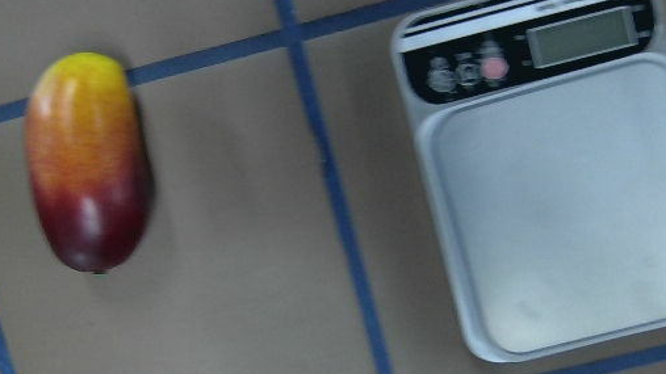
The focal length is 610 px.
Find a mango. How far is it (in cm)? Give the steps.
Pixel: (86, 150)
Edges: (64, 58), (111, 268)
Size in the image = sqrt((111 - 64)**2 + (268 - 58)**2) = 215 px
Physical size ~ 11.5 cm
Distance from the camera = focal length * physical size / size in the image = 610 * 11.5 / 215 = 32.6 cm
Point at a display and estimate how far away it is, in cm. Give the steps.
Pixel: (603, 32)
Edges: (530, 50), (632, 24)
Size in the image = sqrt((632 - 530)**2 + (50 - 24)**2) = 105 px
Physical size ~ 5.8 cm
Distance from the camera = focal length * physical size / size in the image = 610 * 5.8 / 105 = 33.7 cm
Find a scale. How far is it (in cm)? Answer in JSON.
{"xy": [547, 97], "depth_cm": 33.2}
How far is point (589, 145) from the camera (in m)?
0.33
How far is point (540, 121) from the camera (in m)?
0.33
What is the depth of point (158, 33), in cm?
35.8
